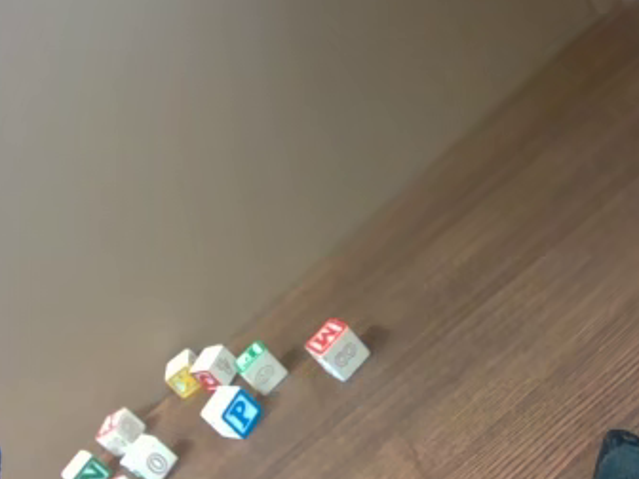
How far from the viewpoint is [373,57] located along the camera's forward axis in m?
0.62

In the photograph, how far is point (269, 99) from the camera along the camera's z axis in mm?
601

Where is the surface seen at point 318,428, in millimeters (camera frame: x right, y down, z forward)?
(-1, 132, 434)

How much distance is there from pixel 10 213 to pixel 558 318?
467 mm

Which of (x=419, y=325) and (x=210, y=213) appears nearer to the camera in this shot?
(x=419, y=325)

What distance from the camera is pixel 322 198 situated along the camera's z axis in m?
0.64

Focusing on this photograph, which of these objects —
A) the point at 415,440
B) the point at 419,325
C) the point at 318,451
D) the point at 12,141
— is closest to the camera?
the point at 415,440

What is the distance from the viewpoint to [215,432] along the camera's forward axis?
521mm

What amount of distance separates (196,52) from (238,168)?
117 mm

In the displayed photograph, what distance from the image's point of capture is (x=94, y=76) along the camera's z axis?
0.55 meters

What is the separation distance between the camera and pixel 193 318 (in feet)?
2.08

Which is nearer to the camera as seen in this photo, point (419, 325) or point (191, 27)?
point (419, 325)

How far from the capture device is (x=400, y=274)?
0.53 metres

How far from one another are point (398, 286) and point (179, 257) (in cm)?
22.8

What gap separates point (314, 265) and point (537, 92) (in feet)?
0.95

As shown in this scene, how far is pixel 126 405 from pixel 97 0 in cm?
39.6

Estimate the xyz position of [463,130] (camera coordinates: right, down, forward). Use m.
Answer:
(0.154, -0.118, 0.671)

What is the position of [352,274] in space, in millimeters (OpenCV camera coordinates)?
(31, 33, 585)

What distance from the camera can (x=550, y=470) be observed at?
29.8cm

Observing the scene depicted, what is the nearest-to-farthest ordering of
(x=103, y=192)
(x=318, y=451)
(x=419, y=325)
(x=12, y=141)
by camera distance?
(x=318, y=451) < (x=419, y=325) < (x=12, y=141) < (x=103, y=192)

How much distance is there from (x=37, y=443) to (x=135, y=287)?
19.0 centimetres

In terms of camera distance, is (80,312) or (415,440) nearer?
(415,440)

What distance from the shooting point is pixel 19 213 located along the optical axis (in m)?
0.56
